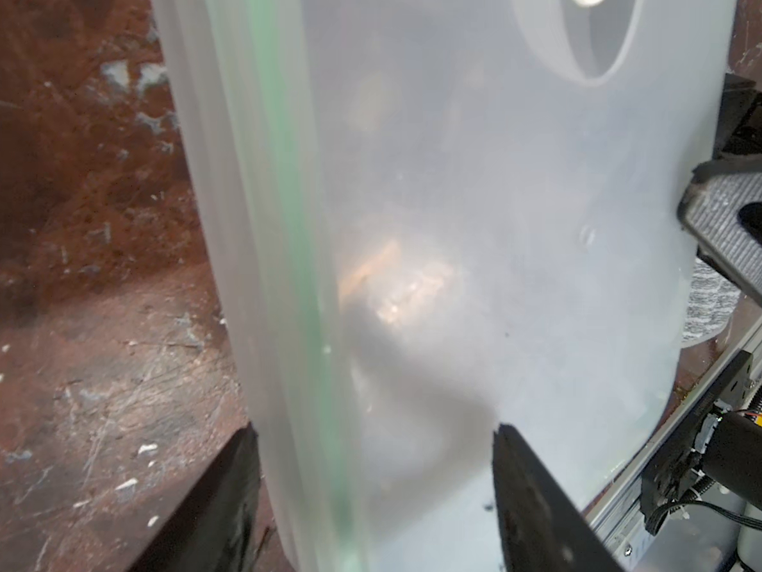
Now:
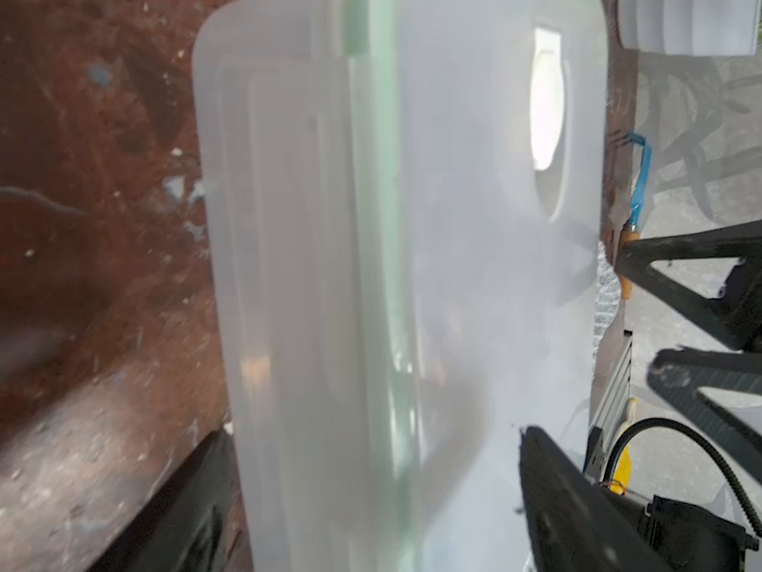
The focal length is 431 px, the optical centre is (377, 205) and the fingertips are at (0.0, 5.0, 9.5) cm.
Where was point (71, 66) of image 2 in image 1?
out of view
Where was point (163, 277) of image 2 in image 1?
[122, 172]
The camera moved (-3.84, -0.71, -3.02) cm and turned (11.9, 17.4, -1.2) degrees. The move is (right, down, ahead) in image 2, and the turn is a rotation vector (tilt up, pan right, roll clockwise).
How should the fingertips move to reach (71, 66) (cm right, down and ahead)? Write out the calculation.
Same point in image 1: out of view, so can't triangulate
Estimated depth ≈ 9.7 cm
Right of the camera ≈ -6.9 cm
Down from the camera ≈ -2.9 cm
From the fingertips = (right, down, depth) − fingertips = (-6.9, -2.9, 9.7) − (0.0, 5.0, 9.5) = (-6.9, -7.9, 0.2) cm
Between the fingers? no
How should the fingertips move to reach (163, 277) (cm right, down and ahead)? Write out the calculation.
Same point in image 1: (122, 172)
Lens distortion: small
Corrected for the turn = (122, 172) rotated by (-11.9, -17.4, 1.2) degrees = (-104, 258)
Disparity in x = -104 − 163 = -267 px
Pixels from centre = -104 − 377 = -481 px
Depth = (focal length × move right − pixels from centre × move ahead) / disparity = (431 × (-3.84) − (-481) × (-3.02)) / (-267) = (-1655.04 − 1452.62) / (-267) = -3107.66 / (-267) = 11.6 cm
Right of the camera = (x − centre x) × depth / focal length = (163 − 377) × 11.6 / 431 = -5.8 cm
Down from the camera = (y − centre y) × depth / focal length = (277 − 205) × 11.6 / 431 = 1.9 cm
From the fingertips = (right, down, depth) − fingertips = (-5.8, 1.9, 11.6) − (0.0, 5.0, 9.5) = (-5.8, -3.1, 2.1) cm
Between the fingers? no
